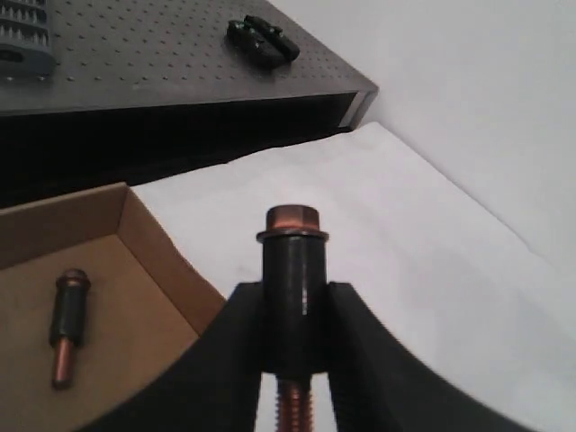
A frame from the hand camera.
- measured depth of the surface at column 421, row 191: 58.3 centimetres
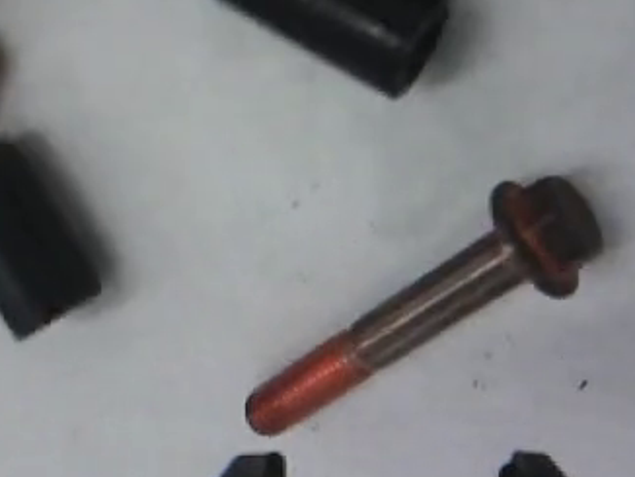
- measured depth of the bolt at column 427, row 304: 15.6 centimetres
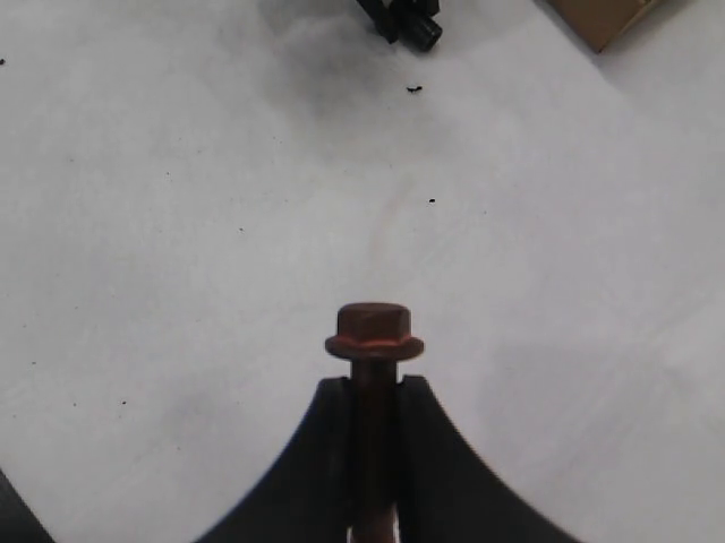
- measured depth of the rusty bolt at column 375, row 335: 10.2 centimetres
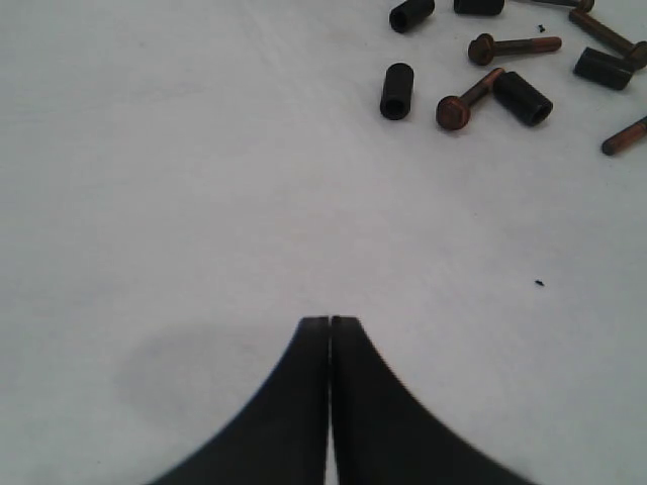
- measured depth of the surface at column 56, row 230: 22.6 centimetres
